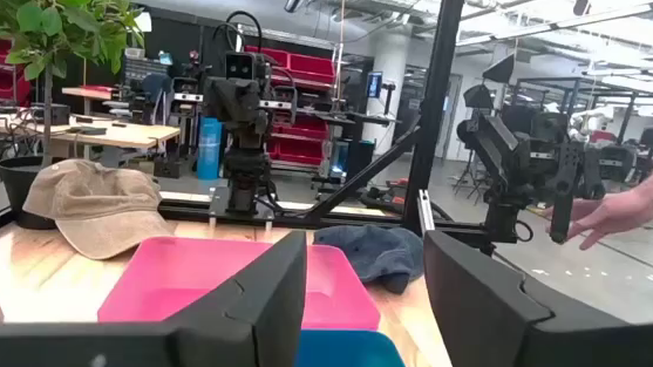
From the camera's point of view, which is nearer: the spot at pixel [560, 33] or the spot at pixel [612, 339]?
spot at pixel [612, 339]
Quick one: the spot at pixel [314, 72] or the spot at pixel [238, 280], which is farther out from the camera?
spot at pixel [314, 72]
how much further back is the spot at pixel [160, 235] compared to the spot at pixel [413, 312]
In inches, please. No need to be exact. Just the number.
4
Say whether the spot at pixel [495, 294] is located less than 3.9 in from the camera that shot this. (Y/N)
Y
